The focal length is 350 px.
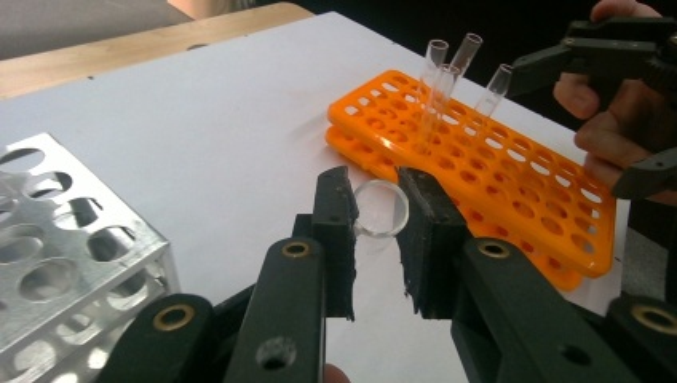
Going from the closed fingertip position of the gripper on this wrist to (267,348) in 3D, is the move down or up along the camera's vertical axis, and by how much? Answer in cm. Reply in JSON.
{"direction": "down", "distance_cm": 2.1}

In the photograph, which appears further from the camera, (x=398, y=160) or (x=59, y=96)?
(x=59, y=96)

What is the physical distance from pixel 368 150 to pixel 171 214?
6.70 inches

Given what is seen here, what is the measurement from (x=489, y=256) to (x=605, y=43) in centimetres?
21.9

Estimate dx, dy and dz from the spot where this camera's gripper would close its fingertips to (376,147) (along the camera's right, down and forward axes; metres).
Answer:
(0.021, -0.039, 0.178)

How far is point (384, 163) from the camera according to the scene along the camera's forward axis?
12.10 inches

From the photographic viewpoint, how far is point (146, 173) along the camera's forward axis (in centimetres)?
27.2

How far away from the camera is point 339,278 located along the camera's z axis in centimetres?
8.3

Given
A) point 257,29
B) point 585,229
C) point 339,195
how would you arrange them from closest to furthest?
point 339,195 → point 585,229 → point 257,29

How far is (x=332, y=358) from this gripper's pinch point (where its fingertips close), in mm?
136

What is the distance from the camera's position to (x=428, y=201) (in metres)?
0.09

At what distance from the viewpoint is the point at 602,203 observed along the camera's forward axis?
0.28 meters

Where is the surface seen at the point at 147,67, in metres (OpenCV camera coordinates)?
(-0.204, -0.133, 0.368)

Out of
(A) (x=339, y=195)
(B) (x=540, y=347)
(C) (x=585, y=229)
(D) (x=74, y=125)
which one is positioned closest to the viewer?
(B) (x=540, y=347)

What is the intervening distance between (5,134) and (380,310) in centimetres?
31.6

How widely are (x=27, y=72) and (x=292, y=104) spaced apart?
0.27 meters

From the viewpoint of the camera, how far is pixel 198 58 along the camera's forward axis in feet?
1.32

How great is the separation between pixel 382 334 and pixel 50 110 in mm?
329

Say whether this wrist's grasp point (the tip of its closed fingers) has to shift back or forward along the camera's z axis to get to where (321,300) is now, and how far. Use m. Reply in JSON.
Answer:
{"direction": "back", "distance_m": 0.051}

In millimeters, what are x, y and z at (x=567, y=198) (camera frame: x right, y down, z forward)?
(189, 6, 284)

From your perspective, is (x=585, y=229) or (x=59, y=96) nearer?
(x=585, y=229)

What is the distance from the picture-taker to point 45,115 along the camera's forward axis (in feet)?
0.96

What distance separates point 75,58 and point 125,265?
0.37m

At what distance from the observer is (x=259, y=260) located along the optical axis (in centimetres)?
24.0

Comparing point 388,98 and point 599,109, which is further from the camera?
point 388,98

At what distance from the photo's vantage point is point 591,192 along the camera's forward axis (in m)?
0.30

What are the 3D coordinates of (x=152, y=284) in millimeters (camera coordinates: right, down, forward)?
(-90, 45, 167)
